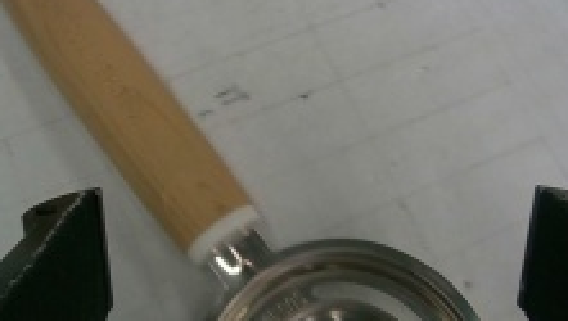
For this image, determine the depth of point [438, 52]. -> Approx. 174 mm.
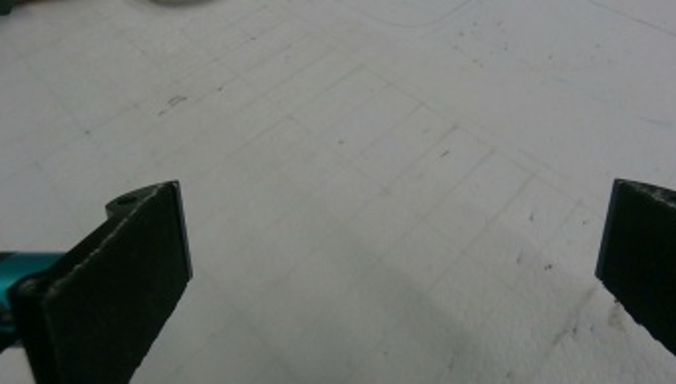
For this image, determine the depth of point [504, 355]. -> Approx. 135 mm.
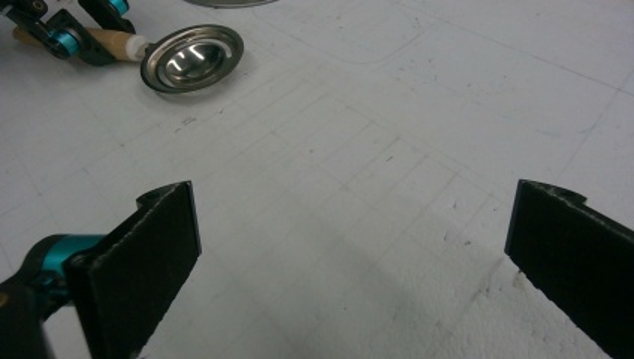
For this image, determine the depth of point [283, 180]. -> Approx. 176 mm.
